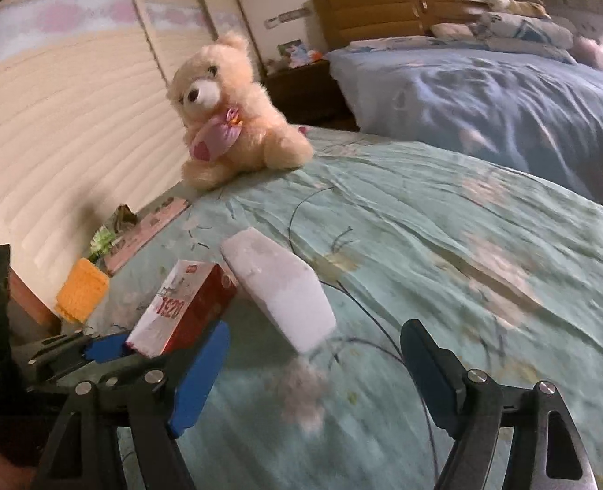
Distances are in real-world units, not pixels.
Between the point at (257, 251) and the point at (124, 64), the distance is 83.1 centimeters.
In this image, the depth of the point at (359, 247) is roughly 19.9 centimeters.
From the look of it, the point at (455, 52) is 88.8 centimeters from the camera.
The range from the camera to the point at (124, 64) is 53.8 centimeters.
